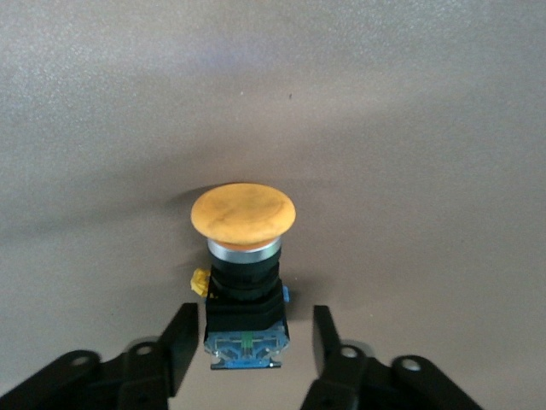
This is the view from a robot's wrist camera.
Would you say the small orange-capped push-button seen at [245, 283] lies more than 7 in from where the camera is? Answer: no
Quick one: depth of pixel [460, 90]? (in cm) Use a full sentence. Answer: The depth of pixel [460, 90] is 12.8 cm.
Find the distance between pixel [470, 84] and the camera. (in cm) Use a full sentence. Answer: Pixel [470, 84] has a depth from the camera of 12.7 cm.
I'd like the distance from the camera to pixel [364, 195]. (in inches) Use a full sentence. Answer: From the viewpoint of this photo, pixel [364, 195] is 5.7 in away.
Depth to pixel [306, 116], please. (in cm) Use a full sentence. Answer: Pixel [306, 116] appears at a camera distance of 12.9 cm.
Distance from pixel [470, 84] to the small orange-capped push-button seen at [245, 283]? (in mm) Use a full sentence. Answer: The 3D distance between the small orange-capped push-button seen at [245, 283] and pixel [470, 84] comes to 116 mm.
